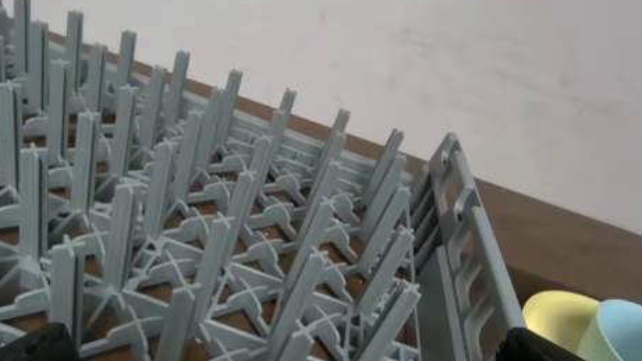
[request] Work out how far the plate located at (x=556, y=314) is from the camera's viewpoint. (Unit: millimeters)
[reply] around 401 mm
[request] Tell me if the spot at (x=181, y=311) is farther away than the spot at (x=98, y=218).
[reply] nope
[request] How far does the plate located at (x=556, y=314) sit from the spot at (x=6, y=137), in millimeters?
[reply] around 452 mm
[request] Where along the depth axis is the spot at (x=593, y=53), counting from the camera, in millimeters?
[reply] around 560 mm
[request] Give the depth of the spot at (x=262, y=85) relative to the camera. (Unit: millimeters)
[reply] around 606 mm
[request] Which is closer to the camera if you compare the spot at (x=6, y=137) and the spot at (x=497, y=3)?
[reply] the spot at (x=6, y=137)
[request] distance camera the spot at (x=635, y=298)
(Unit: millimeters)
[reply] around 518 mm
